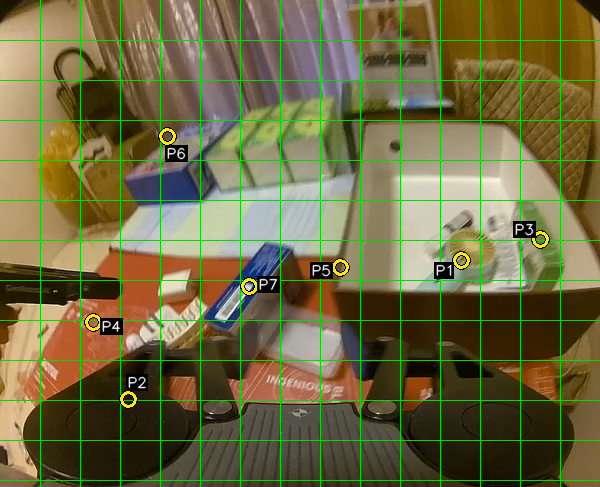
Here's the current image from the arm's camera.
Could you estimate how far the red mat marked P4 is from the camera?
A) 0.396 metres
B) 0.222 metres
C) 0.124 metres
A) 0.396 metres
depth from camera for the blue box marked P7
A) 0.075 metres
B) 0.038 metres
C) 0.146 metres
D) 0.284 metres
D) 0.284 metres
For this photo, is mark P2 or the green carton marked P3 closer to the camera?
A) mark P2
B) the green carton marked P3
A) mark P2
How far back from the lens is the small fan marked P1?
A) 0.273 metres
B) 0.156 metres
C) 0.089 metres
A) 0.273 metres
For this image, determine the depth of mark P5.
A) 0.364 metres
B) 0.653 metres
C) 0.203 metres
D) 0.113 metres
C) 0.203 metres
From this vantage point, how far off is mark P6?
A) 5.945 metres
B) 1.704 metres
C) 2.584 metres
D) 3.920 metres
B) 1.704 metres
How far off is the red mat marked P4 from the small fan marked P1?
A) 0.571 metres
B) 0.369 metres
A) 0.571 metres
